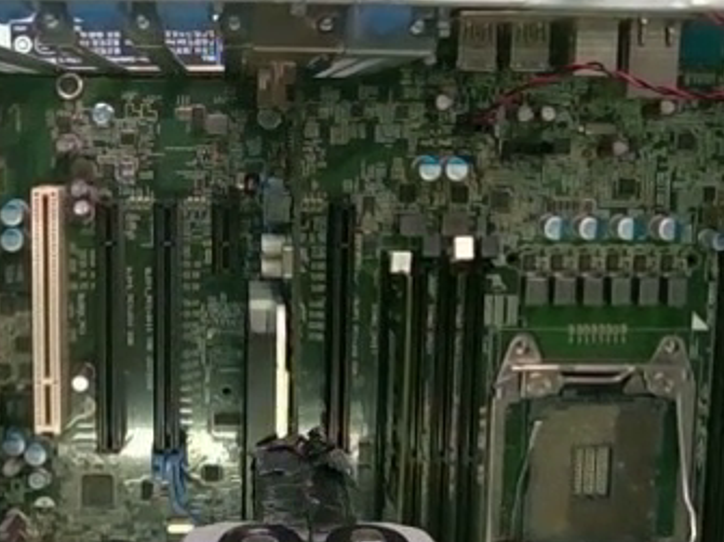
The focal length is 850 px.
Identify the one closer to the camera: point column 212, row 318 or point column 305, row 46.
point column 305, row 46
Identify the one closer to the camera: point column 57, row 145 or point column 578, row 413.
point column 57, row 145
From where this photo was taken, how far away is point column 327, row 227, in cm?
30.3
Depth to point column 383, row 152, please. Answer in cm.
30.3
